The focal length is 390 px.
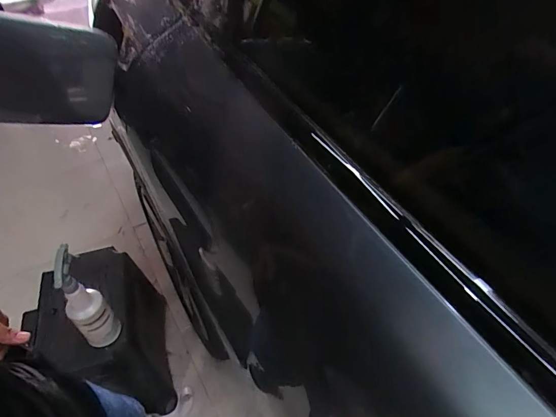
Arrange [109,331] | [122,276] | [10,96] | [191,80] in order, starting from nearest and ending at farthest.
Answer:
[191,80] < [10,96] < [109,331] < [122,276]

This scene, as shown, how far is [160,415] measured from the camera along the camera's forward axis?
134.8 centimetres

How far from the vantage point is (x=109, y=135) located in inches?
100.58

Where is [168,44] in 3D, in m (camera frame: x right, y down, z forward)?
(-0.189, -0.283, 0.667)

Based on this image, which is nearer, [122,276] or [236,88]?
[236,88]

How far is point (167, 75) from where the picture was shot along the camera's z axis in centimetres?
69.9

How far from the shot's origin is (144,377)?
115.3 cm

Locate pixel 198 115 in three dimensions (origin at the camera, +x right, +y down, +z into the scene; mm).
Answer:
(-135, -158, 656)

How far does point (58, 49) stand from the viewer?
0.92m

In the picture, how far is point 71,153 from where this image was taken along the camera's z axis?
2.52 metres

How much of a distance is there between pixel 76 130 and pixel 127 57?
197.1cm

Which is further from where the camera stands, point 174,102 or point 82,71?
point 82,71

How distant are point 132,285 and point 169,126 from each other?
788mm

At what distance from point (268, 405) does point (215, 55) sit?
1186 millimetres

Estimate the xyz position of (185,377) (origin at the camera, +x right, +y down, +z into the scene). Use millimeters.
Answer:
(-340, 622, 1423)

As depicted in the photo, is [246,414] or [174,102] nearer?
[174,102]

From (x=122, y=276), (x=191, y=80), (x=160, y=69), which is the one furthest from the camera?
(x=122, y=276)

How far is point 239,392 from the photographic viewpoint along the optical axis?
4.534ft

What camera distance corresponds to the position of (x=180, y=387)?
1.41 m

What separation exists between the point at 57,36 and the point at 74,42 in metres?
0.06

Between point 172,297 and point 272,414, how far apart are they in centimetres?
69.3

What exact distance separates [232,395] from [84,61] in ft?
3.81

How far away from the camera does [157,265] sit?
1856mm
